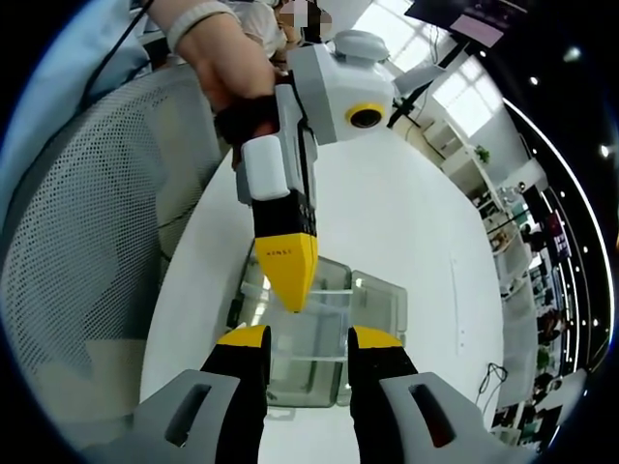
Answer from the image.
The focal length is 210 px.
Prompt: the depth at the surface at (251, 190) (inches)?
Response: about 3.6 inches

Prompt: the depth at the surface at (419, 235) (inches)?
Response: about 16.6 inches

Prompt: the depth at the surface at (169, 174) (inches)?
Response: about 8.1 inches

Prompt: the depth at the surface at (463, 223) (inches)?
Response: about 25.1 inches

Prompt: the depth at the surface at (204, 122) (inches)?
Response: about 8.1 inches

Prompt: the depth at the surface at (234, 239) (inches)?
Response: about 9.2 inches

